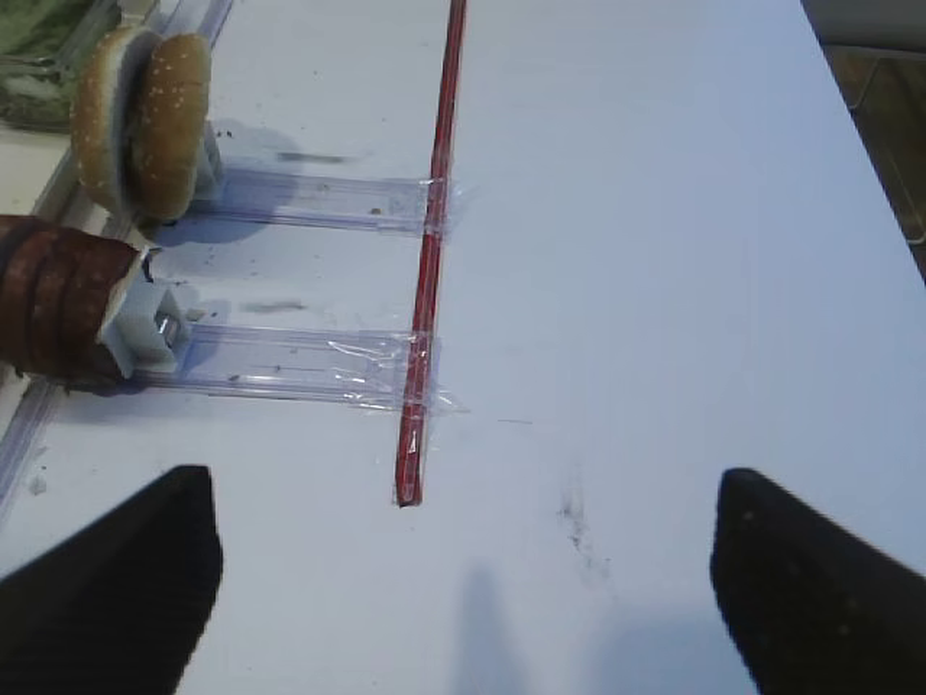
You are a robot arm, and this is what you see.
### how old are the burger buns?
can't tell from the photo

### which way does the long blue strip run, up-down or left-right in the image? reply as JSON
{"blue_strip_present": false, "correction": "the long strip is red, not blue", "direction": "roughly up-down"}

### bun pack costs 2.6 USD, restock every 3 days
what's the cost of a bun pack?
A bun pack costs 2.6 USD.

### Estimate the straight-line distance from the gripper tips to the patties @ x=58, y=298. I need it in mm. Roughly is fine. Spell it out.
two hundred twenty-nine millimetres

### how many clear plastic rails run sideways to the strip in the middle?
two

